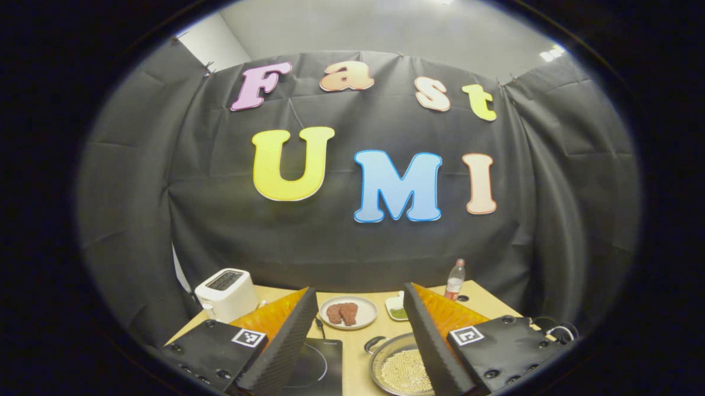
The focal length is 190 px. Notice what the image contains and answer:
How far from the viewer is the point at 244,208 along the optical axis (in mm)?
721

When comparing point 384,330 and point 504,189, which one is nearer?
point 384,330

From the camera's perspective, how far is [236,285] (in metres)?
0.486

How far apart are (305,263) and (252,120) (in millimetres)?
786

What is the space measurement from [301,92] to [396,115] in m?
0.465

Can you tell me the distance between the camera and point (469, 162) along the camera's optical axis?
758mm

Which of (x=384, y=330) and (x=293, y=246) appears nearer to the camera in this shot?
(x=384, y=330)

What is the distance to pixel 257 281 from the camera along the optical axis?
0.755 m

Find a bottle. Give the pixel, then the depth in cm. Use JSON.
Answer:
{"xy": [455, 278], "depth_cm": 58.1}

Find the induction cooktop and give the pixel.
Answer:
(316,369)

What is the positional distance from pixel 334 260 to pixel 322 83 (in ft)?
3.097

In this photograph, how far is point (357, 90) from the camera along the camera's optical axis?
2.510 feet

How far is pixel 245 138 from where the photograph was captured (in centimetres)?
72.8

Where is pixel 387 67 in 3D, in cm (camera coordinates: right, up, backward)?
(18.2, 79.5, -76.7)

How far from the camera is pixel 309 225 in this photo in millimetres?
741

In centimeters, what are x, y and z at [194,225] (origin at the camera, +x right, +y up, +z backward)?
(-79.3, -14.2, -69.5)

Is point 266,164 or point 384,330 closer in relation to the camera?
point 384,330

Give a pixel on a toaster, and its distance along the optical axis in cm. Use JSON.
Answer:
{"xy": [226, 293], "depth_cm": 41.6}

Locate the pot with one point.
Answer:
(400,369)

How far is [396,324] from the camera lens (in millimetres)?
520

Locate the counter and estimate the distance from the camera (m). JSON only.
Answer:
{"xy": [378, 329], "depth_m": 0.497}

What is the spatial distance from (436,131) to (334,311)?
0.969 meters
